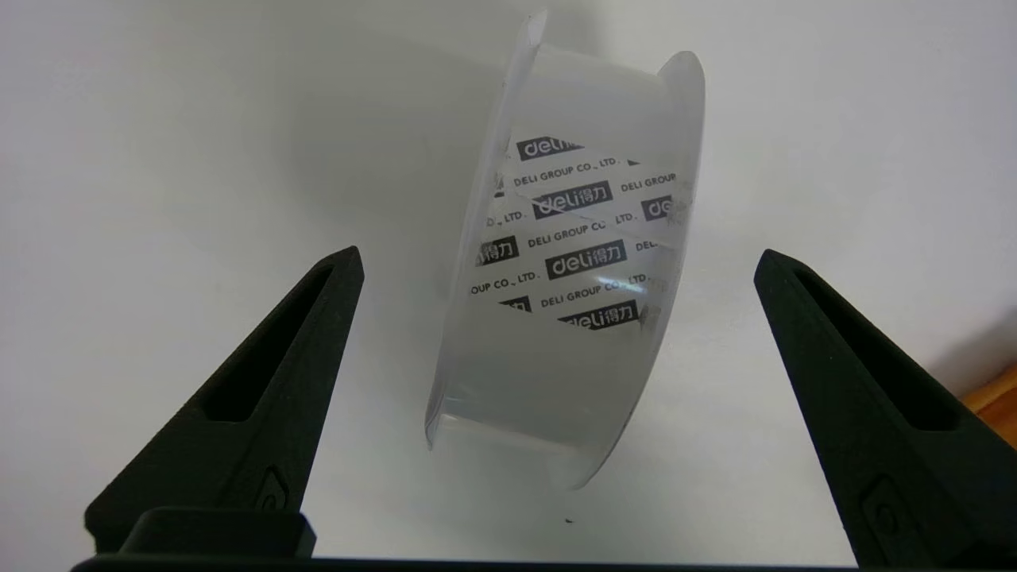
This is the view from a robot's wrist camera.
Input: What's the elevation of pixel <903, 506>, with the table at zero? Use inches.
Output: Approximately 4.8 inches.
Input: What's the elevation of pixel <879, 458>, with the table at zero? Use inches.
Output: Approximately 4.6 inches.
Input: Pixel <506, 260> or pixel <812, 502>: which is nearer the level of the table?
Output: Pixel <812, 502>.
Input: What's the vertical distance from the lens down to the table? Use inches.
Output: Approximately 7.2 inches.
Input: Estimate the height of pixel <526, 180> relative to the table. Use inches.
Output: Approximately 3.9 inches.
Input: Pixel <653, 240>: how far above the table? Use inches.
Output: Approximately 3.9 inches.
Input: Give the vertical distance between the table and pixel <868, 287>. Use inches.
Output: Approximately 0.0 inches.
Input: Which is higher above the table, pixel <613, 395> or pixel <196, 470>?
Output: Pixel <196, 470>.
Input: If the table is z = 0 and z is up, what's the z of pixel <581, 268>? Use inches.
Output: Approximately 3.9 inches.
